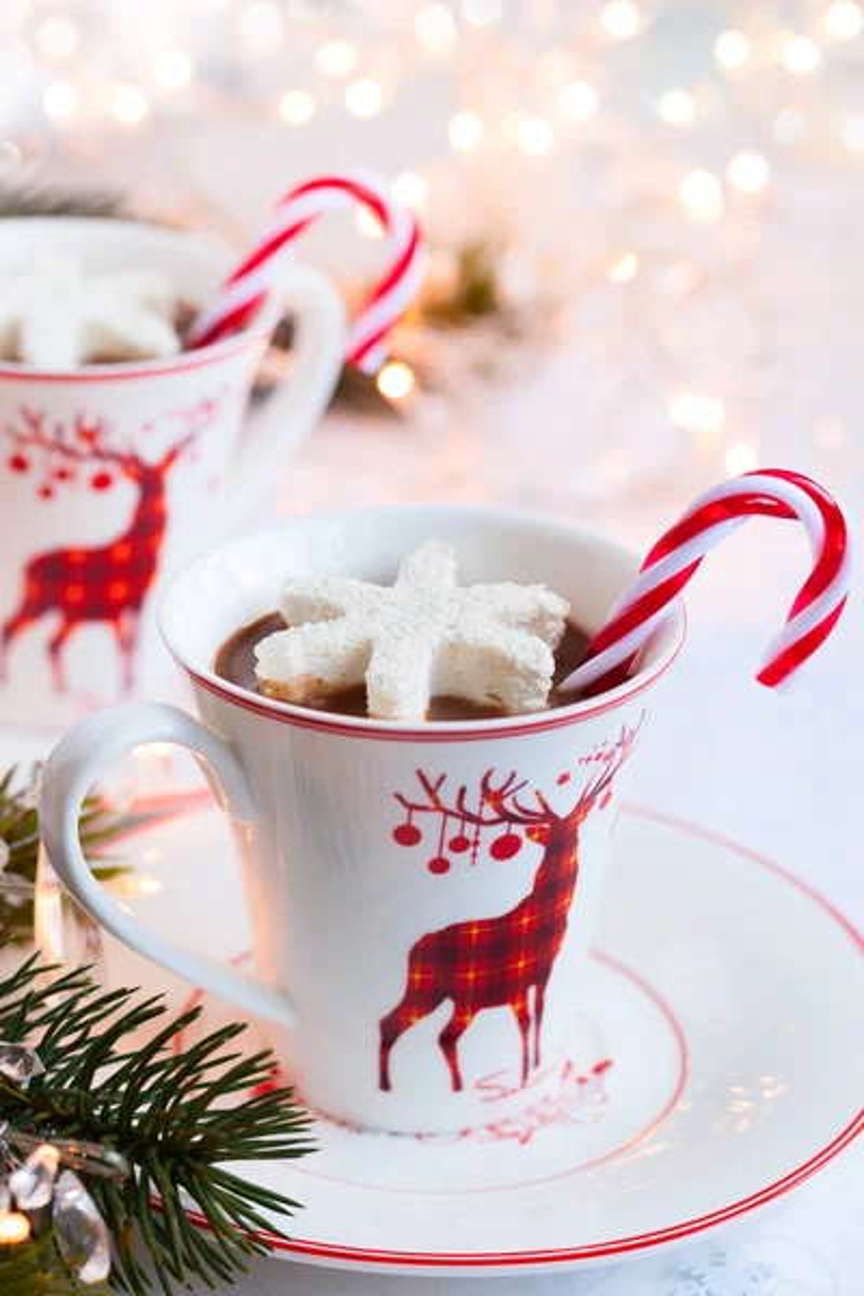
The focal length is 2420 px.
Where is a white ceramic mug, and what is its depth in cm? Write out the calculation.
Position in the image: (392, 832)
Edges: (331, 517), (443, 1130)
Apparent size = sqrt((443 - 331)^2 + (1130 - 517)^2) = 623 px
True size ≈ 10.8 cm
Distance from the camera = focal length * true size / apparent size = 2420 * 10.8 / 623 = 42.0 cm
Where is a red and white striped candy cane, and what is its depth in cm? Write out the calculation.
Position in the image: (692, 554)
Edges: (562, 685), (843, 517)
Apparent size = sqrt((843 - 562)^2 + (685 - 517)^2) = 327 px
True size ≈ 5.6 cm
Distance from the camera = focal length * true size / apparent size = 2420 * 5.6 / 327 = 41.4 cm
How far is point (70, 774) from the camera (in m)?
0.394
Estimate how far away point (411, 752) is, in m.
0.391
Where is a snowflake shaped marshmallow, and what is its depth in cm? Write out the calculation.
Position in the image: (415, 640)
Edges: (255, 649), (560, 638)
Apparent size = sqrt((560 - 255)^2 + (649 - 638)^2) = 305 px
True size ≈ 5.2 cm
Distance from the camera = focal length * true size / apparent size = 2420 * 5.2 / 305 = 41.3 cm
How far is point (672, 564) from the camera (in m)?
0.410
